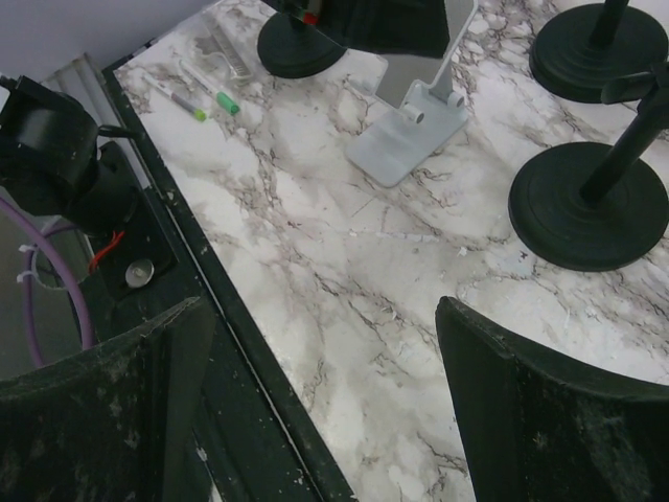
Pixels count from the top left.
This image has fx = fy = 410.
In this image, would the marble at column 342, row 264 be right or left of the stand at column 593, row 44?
Left
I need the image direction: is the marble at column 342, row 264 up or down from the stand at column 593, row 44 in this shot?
Down
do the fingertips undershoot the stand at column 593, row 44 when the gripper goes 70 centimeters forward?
No
